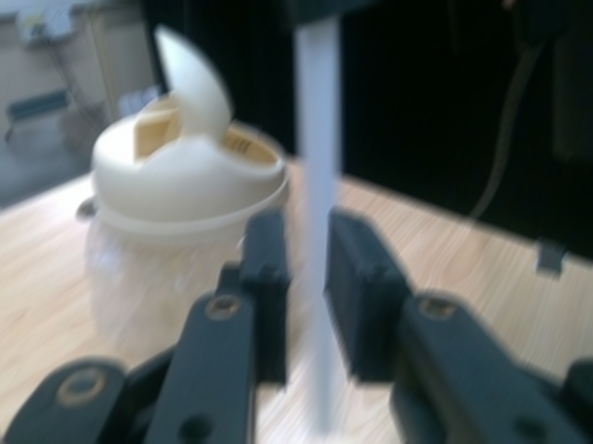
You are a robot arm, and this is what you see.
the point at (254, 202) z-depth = 24 cm
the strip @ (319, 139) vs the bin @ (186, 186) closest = The strip
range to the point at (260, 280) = 8 cm
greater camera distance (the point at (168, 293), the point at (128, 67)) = The point at (128, 67)
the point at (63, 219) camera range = 45 cm
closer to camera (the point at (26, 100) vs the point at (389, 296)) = The point at (389, 296)
